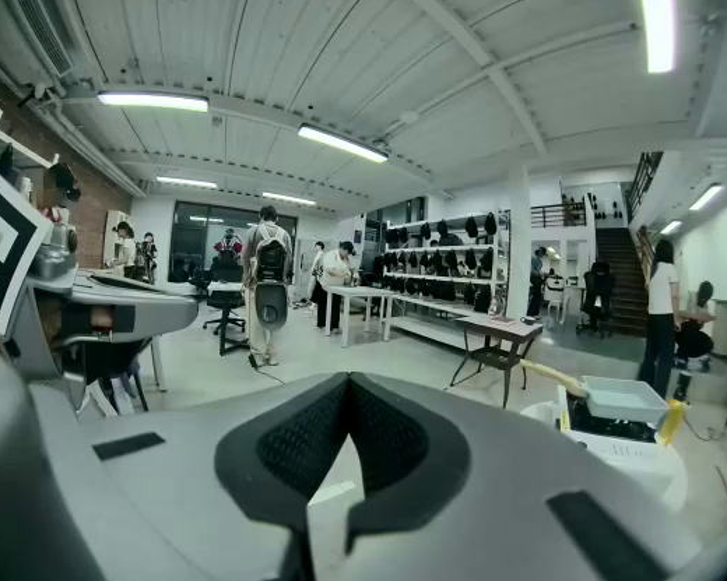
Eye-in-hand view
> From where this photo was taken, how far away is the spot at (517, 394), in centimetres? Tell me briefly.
Relative to the camera, the spot at (517, 394) sits at a depth of 166.1 centimetres.
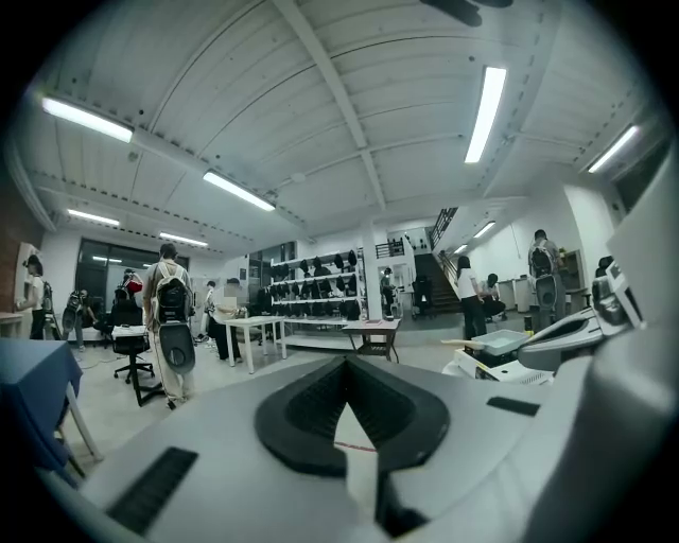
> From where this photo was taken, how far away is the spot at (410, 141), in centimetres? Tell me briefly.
Relative to the camera, the spot at (410, 141) sits at a depth of 156.0 centimetres.
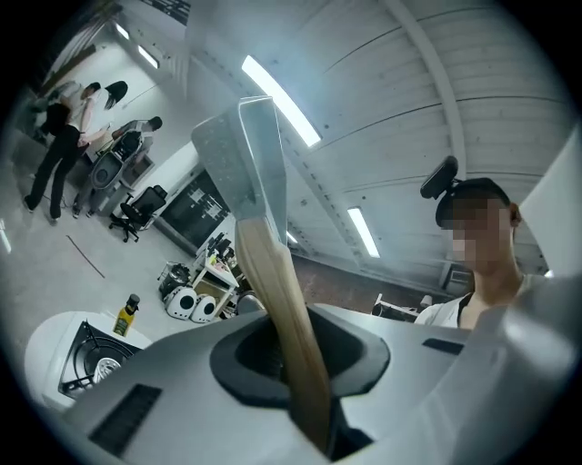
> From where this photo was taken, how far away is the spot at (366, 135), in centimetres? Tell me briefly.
Relative to the camera, the spot at (366, 135) sits at a depth of 122.8 centimetres.
